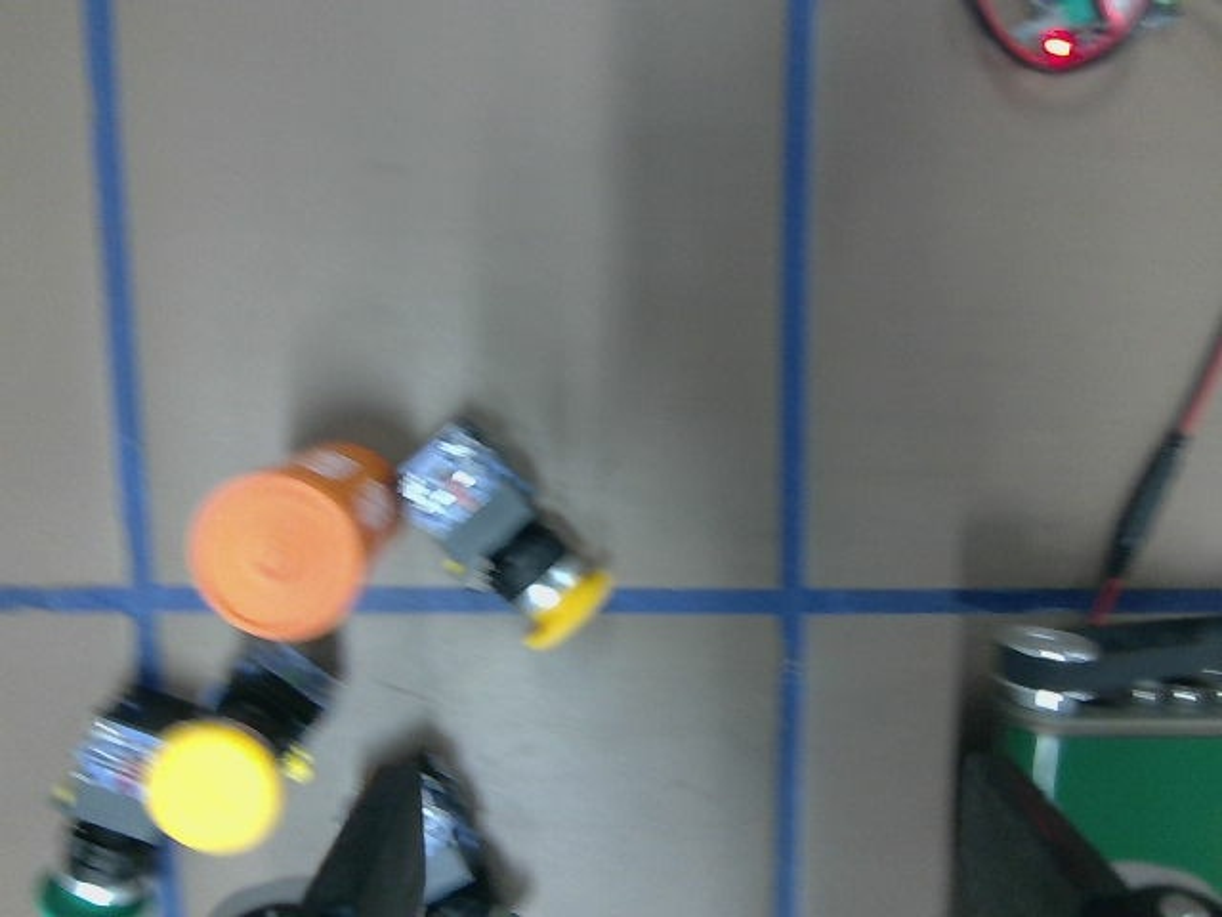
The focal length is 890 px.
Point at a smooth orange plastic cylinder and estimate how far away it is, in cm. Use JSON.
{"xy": [287, 539], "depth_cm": 24.7}
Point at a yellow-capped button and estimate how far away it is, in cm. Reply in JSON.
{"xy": [214, 793], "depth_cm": 25.8}
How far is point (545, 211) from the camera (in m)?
0.314
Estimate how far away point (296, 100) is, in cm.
30.3
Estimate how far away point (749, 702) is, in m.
0.345
